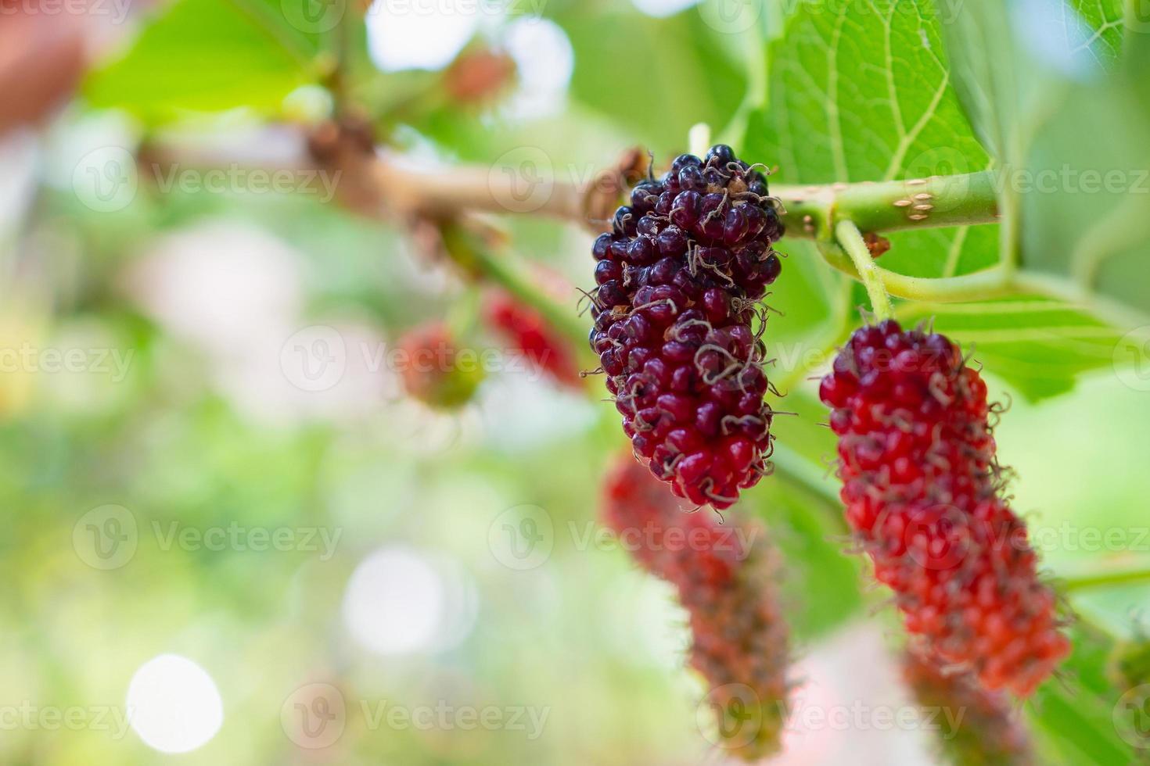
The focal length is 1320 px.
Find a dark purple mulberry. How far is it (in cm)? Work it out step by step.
Location: (690, 324)
Opposite edges: (687, 155), (694, 499)
Apparent size = sqrt((694 - 687)**2 + (499 - 155)**2) = 344 px
Physical size ~ 2.5 cm
Distance = focal length * physical size / apparent size = 1320 * 2.5 / 344 = 9.6 cm
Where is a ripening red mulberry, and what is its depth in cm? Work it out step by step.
Location: (939, 506)
Opposite edges: (864, 330), (1022, 695)
Apparent size = sqrt((1022 - 864)**2 + (695 - 330)**2) = 398 px
Physical size ~ 2.7 cm
Distance = focal length * physical size / apparent size = 1320 * 2.7 / 398 = 9.0 cm
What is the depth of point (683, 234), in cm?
9.7
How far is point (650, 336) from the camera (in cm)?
9.6
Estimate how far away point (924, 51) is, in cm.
10.8
